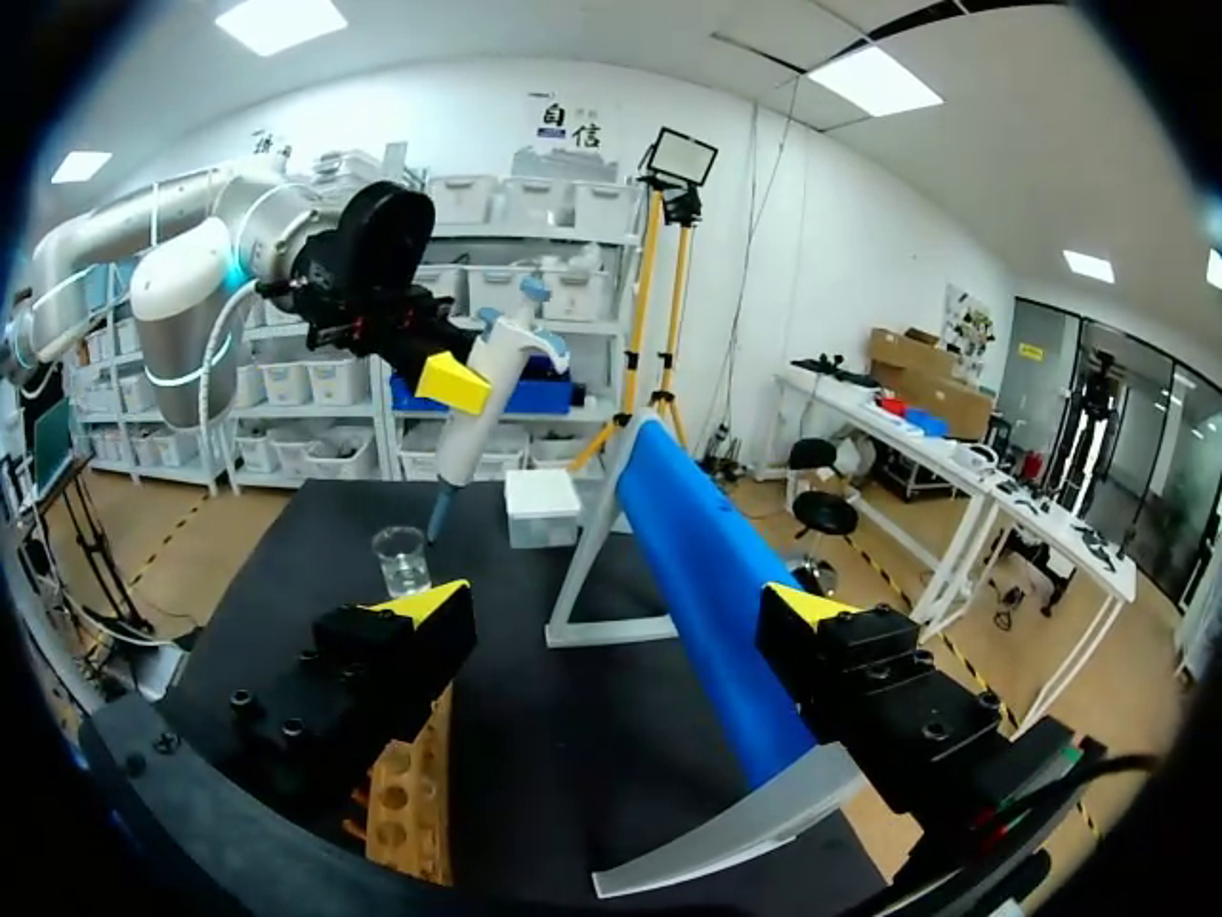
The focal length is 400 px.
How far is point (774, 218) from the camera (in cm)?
224.2
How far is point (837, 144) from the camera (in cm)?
207.3
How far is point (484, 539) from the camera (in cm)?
57.4
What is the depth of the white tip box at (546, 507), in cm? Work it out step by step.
Actual size ≈ 10.6 cm
Endpoints: (507, 510), (581, 506)
Apparent size = √((581 - 507)² + (510 - 506)²) = 74 px
Distance from the camera = focal length · actual size / apparent size = 400 · 10.6 / 74 = 57.3 cm
